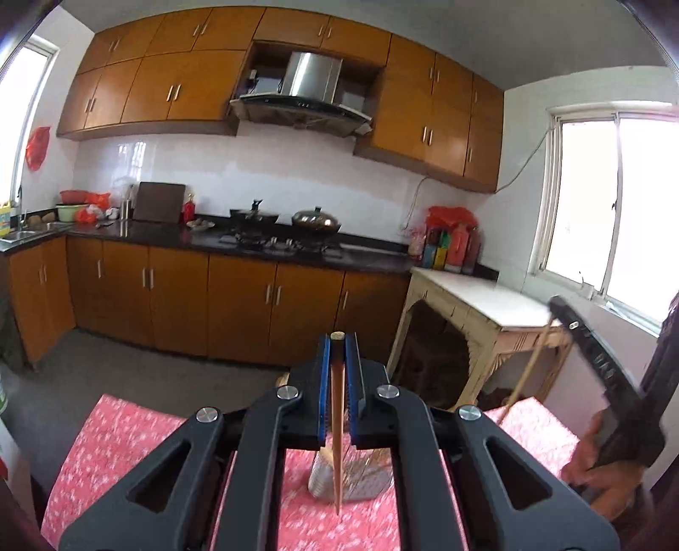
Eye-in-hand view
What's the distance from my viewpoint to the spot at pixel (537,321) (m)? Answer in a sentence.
The distance from the camera to the spot at pixel (537,321) is 0.860 m.
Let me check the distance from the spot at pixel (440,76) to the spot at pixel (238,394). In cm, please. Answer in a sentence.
The vector from the spot at pixel (440,76) to the spot at pixel (238,394) has a length of 245.8 cm.
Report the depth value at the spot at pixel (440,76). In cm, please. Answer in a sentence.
In camera coordinates, the spot at pixel (440,76) has a depth of 138.4 cm.
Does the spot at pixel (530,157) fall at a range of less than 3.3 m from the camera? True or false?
True
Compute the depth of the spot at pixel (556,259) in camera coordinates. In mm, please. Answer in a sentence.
The range from the camera to the spot at pixel (556,259) is 1349 mm.
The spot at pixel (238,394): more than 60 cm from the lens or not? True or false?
True
